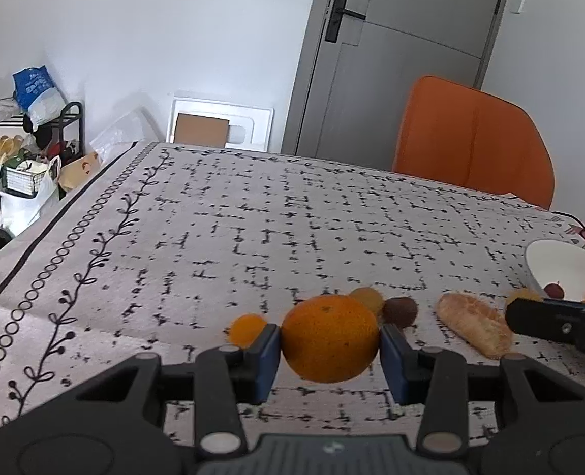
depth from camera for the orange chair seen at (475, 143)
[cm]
I'd estimate 80.4 centimeters.

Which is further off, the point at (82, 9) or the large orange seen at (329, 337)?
It's the point at (82, 9).

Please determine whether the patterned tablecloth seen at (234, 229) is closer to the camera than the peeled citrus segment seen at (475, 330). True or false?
False

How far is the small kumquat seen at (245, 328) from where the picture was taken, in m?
The depth is 0.210 meters.

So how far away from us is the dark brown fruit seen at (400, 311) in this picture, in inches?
It's about 9.8 inches away.

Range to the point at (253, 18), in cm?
Maybe 142.7 centimeters.

